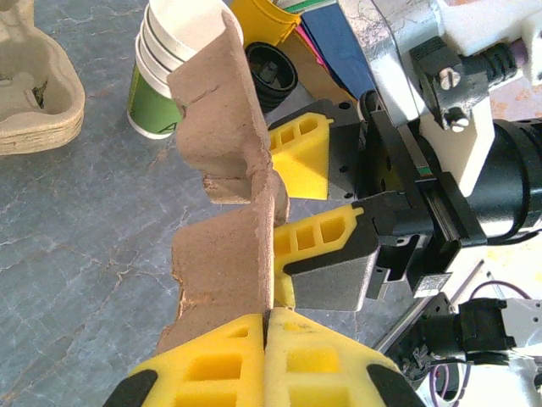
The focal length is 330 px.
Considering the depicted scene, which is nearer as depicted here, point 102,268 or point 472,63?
point 472,63

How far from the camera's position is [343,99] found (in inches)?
23.16

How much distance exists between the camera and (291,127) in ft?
0.592

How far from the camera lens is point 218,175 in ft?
0.537

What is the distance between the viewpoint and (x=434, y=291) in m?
0.148

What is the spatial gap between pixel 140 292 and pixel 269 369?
1.034ft

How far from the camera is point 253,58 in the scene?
1.586 feet

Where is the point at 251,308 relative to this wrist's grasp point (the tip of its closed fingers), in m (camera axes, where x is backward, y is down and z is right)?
(-0.016, 0.000, -0.006)

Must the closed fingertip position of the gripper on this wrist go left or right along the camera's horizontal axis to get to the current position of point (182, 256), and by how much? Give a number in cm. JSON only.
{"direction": "left", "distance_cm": 3.4}

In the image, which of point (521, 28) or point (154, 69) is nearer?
point (521, 28)

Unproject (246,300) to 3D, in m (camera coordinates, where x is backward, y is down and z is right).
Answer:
(-0.112, 0.032, -0.007)

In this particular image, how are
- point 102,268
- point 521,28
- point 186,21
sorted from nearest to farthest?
point 521,28
point 186,21
point 102,268

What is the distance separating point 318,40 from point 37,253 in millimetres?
511

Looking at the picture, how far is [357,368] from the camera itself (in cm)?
6.1

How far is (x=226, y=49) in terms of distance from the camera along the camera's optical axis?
0.148m

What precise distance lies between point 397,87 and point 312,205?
41.4cm

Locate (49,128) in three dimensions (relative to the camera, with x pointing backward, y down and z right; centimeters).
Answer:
(-28.0, -6.4, -18.4)

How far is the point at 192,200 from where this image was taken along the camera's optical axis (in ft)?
1.352

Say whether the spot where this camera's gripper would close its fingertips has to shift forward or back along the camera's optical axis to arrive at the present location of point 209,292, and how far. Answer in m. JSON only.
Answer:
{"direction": "forward", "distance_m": 0.028}

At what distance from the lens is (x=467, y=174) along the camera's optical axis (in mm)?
127

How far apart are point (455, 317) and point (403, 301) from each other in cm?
8.4

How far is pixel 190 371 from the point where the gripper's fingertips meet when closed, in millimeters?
34

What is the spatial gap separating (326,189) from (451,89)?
0.112 metres

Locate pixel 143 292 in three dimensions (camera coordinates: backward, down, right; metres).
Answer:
(-0.344, 0.092, -0.128)

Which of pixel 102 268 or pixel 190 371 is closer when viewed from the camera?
pixel 190 371

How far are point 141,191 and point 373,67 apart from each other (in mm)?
330

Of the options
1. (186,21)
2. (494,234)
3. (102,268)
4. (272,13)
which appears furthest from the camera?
(272,13)
